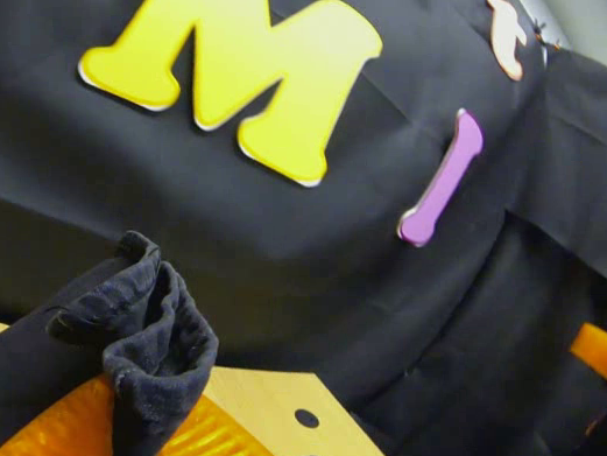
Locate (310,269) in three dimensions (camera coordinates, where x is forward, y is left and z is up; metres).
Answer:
(0.582, -0.013, -0.072)

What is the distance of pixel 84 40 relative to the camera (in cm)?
29.0

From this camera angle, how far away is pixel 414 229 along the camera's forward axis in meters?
0.678

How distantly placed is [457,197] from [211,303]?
0.536m

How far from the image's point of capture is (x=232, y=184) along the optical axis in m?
0.442

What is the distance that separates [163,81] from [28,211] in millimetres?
221

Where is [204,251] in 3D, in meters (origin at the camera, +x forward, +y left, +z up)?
(0.455, 0.124, -0.034)

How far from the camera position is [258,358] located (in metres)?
0.642

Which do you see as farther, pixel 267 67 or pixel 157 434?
pixel 267 67

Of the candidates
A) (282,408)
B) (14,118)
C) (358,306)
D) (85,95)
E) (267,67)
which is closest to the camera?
(14,118)

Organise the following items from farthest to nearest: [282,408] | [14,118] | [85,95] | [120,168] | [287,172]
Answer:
[282,408]
[287,172]
[120,168]
[85,95]
[14,118]

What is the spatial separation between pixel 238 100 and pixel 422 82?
13.90 inches

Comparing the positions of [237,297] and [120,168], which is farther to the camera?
[237,297]

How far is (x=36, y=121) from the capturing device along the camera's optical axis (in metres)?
0.285

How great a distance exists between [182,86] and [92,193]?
169mm

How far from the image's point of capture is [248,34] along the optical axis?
389 mm

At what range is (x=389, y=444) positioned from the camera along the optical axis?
2.605ft

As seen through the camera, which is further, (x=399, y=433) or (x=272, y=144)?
(x=399, y=433)

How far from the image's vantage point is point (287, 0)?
1.324 ft

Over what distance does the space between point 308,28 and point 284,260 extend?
0.362 metres

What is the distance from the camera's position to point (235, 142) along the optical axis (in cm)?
42.8

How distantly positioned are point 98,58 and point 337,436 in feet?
2.339

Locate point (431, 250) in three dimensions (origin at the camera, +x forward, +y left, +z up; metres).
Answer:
(0.764, -0.280, -0.052)
